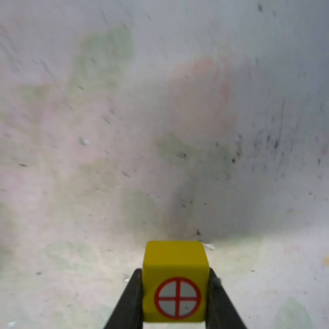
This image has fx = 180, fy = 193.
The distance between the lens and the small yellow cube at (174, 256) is 8 cm.
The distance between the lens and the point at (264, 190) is 12 cm.
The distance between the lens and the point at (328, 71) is 11 cm.
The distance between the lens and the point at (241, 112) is 11 cm.
